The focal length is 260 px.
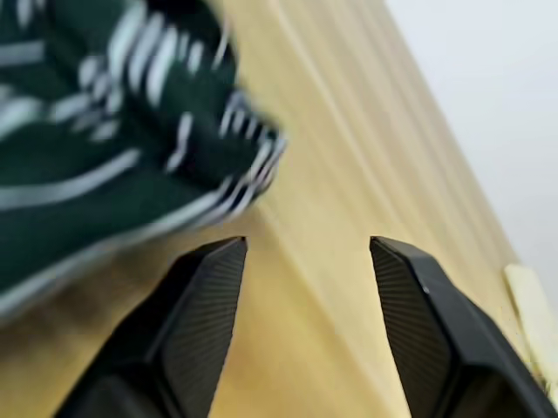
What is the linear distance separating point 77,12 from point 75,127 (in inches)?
1.71

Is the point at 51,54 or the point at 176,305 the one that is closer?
the point at 176,305

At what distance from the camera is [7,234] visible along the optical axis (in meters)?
0.064

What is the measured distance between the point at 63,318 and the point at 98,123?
64 mm

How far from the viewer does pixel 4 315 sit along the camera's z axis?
7.2 cm

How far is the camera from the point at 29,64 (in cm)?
8.0

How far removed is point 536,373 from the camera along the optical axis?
353 millimetres

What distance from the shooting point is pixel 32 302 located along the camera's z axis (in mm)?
78

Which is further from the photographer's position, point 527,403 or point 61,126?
point 61,126

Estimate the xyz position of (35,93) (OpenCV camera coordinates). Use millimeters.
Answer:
(-75, -40, 79)

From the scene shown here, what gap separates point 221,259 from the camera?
0.248ft

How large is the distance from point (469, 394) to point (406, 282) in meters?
0.025

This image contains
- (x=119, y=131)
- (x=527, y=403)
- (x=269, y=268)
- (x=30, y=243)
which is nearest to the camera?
(x=527, y=403)

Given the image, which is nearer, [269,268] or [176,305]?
[176,305]

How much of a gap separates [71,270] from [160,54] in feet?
0.288

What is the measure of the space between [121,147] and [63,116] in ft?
0.058

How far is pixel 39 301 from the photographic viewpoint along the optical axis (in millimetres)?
80

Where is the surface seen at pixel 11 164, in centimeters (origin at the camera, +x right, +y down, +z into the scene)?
(-7.2, -1.6, 7.0)

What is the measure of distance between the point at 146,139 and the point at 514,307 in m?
0.520

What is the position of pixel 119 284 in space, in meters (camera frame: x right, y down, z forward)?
(-0.057, 0.021, 0.093)

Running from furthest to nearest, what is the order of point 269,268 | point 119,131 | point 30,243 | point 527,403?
point 269,268
point 119,131
point 30,243
point 527,403

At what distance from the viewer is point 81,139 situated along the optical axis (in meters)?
0.085

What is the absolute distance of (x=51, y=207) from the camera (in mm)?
72
